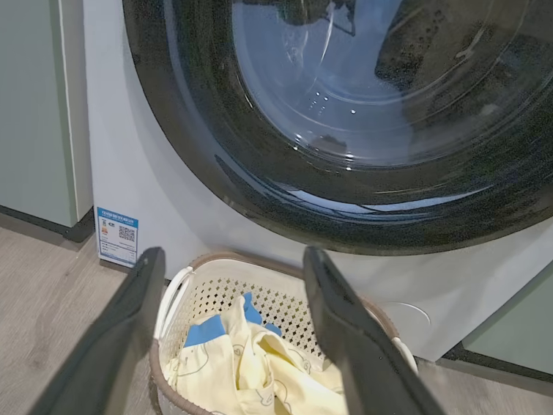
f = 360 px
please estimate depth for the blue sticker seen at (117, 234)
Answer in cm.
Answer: Roughly 54.1 centimeters from the viewpoint.
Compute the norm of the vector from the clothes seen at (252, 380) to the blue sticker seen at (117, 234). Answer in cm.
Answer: About 30.2 centimeters.
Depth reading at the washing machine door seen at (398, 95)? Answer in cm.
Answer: I'd estimate 38.8 centimeters.
